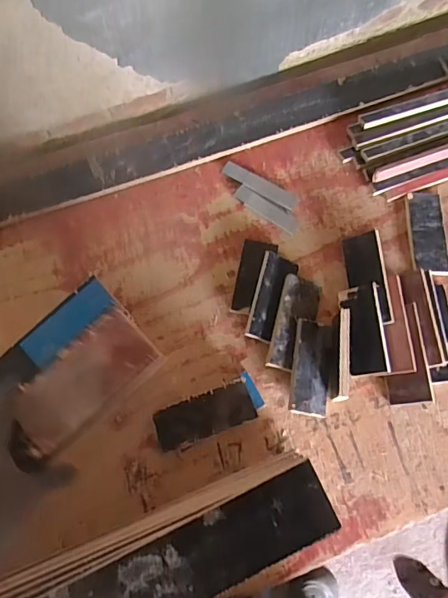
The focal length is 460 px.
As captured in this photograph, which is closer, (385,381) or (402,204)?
(385,381)

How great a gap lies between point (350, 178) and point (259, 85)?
26.3 cm

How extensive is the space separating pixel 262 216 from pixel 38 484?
1.794ft

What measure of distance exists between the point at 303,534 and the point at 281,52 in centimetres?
81.4

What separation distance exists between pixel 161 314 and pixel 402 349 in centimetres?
38.7

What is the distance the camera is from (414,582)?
468 mm

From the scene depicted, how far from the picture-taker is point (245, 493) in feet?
1.740

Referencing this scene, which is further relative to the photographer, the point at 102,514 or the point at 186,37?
the point at 186,37

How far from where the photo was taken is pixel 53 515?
27.10 inches

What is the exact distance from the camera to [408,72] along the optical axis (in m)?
0.893

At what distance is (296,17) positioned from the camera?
826mm

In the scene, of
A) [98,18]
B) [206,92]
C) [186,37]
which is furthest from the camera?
[206,92]

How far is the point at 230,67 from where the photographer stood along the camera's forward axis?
2.839 ft

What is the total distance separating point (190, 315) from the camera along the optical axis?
0.775 metres

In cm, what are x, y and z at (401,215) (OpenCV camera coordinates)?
(31.8, -15.0, 83.1)

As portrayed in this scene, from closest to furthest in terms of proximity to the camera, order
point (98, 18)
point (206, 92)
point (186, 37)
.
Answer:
point (98, 18)
point (186, 37)
point (206, 92)

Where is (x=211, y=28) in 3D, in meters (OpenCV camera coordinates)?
(-0.022, -0.453, 0.780)

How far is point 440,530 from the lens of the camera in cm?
131.3

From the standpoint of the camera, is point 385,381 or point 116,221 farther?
point 116,221

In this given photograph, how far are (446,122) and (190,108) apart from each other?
473 millimetres

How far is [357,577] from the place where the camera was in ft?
4.232

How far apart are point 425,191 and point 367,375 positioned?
353 mm

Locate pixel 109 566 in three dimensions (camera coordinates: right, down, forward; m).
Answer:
(-0.125, 0.292, 0.507)
